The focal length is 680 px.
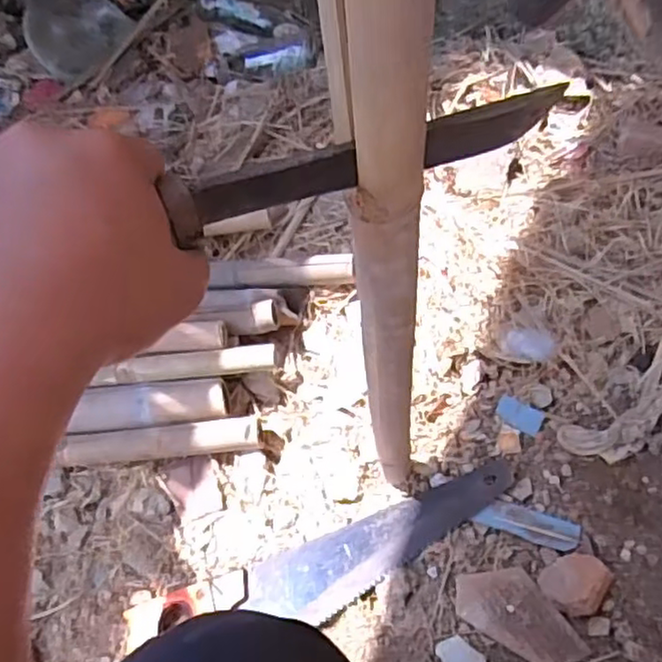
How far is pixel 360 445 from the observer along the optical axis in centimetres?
89.5

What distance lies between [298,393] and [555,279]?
0.41m

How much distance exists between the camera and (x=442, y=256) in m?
1.02

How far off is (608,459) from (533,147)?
0.60 metres

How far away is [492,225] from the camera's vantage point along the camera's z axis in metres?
1.06

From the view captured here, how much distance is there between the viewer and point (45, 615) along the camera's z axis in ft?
2.73

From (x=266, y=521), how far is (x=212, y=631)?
1.575 ft

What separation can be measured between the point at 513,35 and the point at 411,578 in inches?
42.05

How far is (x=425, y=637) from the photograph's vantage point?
766 millimetres

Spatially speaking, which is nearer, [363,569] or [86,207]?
[86,207]

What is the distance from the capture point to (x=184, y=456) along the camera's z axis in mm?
896

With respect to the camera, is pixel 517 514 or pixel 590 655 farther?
pixel 517 514

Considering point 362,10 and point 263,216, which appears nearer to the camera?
point 362,10

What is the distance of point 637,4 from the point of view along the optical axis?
28.0cm

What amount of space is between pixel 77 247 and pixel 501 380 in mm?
769

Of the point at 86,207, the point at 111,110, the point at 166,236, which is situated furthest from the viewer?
the point at 111,110

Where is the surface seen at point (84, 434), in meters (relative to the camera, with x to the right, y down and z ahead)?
(-0.325, 0.138, 0.906)

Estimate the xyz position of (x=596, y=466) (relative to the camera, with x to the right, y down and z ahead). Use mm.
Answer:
(350, 178, 871)

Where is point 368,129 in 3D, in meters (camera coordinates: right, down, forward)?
(0.017, -0.091, 0.315)

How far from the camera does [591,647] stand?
2.422ft

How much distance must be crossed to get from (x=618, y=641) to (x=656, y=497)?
0.21 m

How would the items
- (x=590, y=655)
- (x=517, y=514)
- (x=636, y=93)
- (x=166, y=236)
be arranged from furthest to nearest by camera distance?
(x=636, y=93) > (x=517, y=514) > (x=590, y=655) > (x=166, y=236)

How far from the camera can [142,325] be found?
260 millimetres
